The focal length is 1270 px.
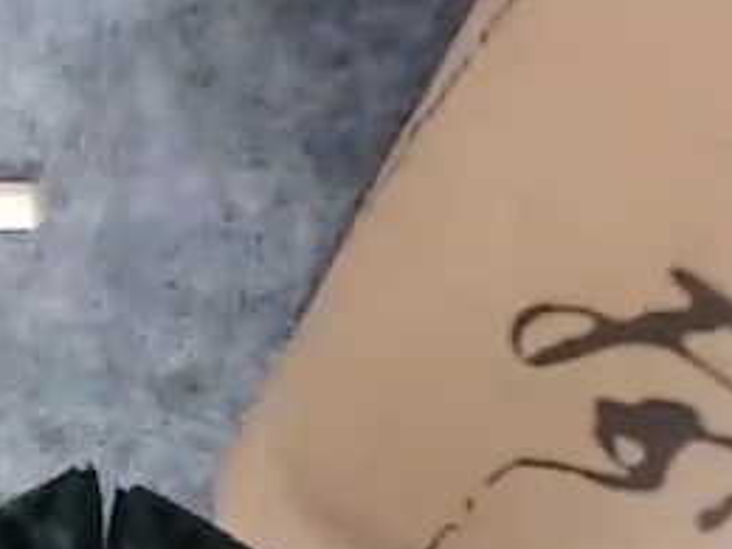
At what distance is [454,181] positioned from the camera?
0.11 meters

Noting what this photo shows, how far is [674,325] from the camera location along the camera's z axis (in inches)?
3.77

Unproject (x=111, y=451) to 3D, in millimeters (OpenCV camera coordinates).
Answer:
(-35, 24, 171)

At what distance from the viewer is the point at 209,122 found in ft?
0.48

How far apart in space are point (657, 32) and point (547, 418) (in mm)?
31

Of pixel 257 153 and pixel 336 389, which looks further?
pixel 257 153

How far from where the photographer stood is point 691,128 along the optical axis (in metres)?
0.09

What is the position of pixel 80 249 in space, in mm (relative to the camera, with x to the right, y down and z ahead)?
(-35, -3, 155)

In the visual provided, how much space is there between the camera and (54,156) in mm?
149

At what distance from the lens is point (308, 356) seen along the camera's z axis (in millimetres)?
127

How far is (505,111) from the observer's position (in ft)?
0.34

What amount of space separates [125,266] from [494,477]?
6.5 centimetres

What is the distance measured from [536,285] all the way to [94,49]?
2.57 inches

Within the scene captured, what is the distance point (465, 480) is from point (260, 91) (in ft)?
0.18

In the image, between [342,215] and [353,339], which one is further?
[342,215]

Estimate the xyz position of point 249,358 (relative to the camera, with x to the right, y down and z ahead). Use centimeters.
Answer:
(-1.5, 1.1, 16.4)

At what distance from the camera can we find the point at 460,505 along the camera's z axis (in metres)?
0.11

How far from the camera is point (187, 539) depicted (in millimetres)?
117

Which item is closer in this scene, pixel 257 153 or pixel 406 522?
pixel 406 522

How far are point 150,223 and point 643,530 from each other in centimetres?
7.4

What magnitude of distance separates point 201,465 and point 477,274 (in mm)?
78
